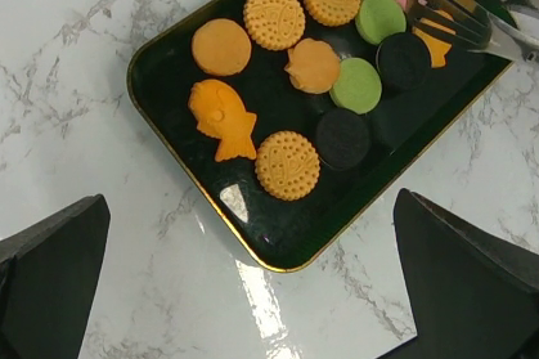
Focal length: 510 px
is the black tray at pixel (286, 234) down or up from the orange fish cookie at pixel (216, 106) in the photo? one word answer Answer: down
On the image's horizontal axis, does the black round cookie at pixel (342, 134) fall left or right of the orange fish cookie at pixel (216, 106)? Answer: right
which direction should the gripper slide sideways so it gets farther from the black tray at pixel (286, 234)? Answer: left
